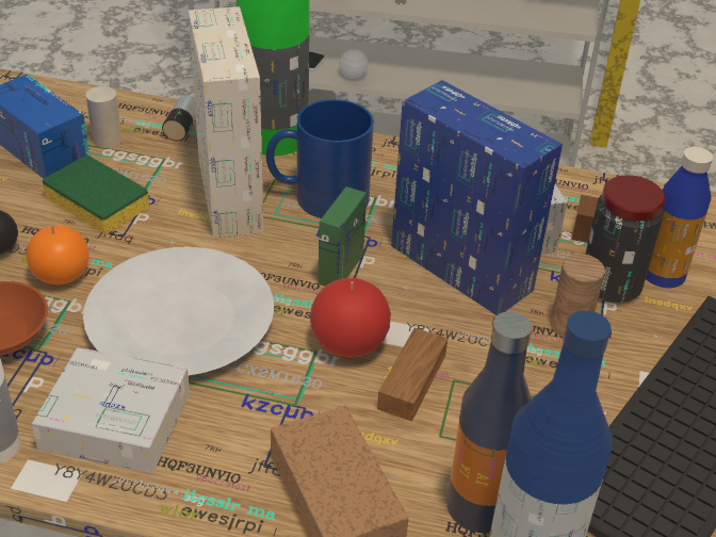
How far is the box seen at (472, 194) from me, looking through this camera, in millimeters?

1126 millimeters

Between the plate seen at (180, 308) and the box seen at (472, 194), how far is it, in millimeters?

336 millimeters

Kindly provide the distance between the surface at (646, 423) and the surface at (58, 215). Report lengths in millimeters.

710 millimeters

